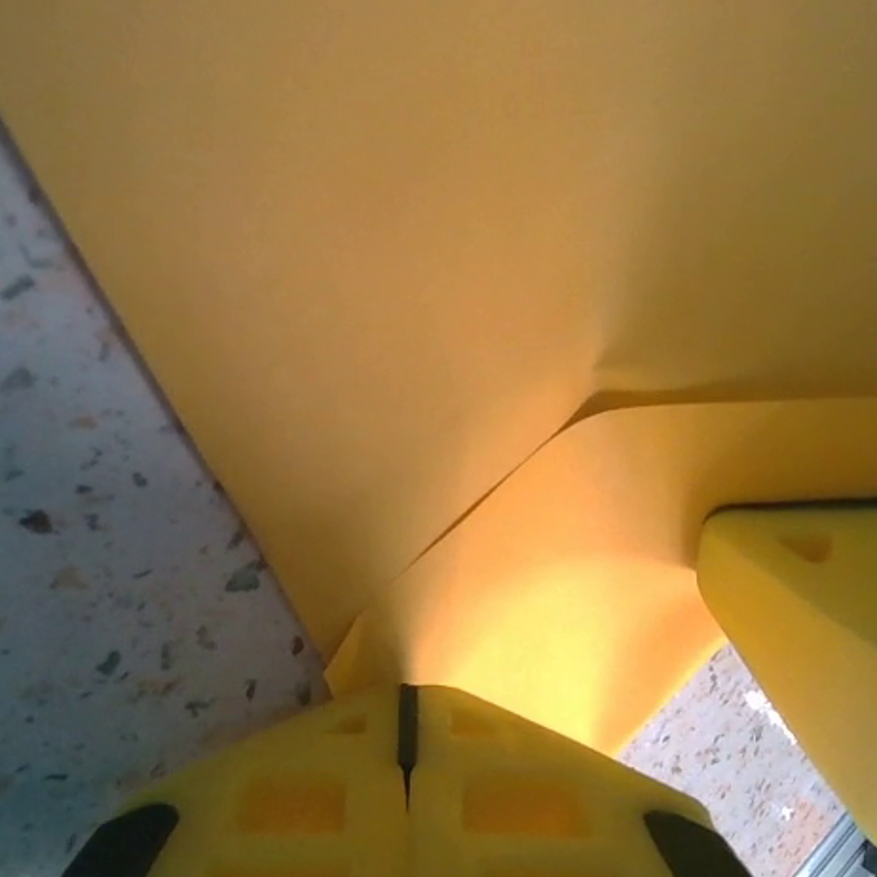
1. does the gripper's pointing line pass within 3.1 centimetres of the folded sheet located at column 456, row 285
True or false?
False
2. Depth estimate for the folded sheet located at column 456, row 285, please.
~7.2 centimetres
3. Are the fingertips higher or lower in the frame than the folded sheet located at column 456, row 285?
Lower
